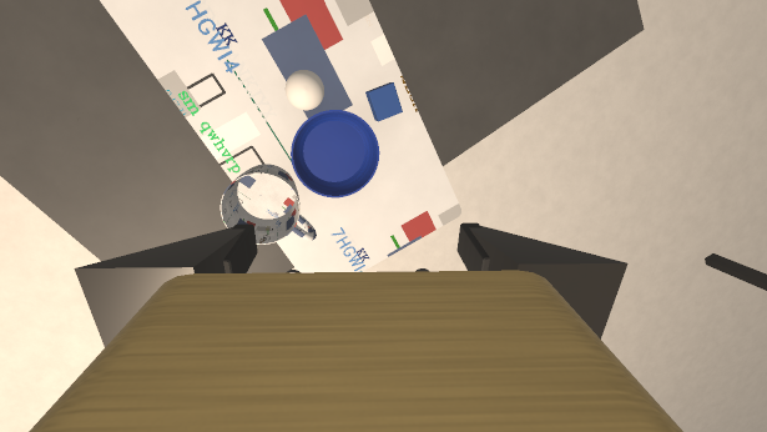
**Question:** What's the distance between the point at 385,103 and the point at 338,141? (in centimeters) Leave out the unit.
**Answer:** 8.2

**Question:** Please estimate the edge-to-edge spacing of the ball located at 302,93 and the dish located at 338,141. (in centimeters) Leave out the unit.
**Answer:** 0.7

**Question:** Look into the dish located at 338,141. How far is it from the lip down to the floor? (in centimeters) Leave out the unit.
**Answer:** 2.5

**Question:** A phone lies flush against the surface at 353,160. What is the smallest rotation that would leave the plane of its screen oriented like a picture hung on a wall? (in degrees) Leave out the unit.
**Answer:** 90

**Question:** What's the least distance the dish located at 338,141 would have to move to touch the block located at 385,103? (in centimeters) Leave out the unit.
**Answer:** 1.3

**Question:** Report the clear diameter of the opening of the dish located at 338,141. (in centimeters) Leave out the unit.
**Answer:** 11.1

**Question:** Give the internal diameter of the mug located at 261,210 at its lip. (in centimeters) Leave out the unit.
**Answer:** 8.7

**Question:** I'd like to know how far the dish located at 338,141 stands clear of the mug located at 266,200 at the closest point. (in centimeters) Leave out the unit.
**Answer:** 0.8

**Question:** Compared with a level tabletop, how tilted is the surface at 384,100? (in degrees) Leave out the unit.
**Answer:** 0

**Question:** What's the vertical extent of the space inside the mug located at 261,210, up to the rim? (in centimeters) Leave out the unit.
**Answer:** 6.9

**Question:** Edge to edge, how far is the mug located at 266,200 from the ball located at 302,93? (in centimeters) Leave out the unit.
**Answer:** 8.0

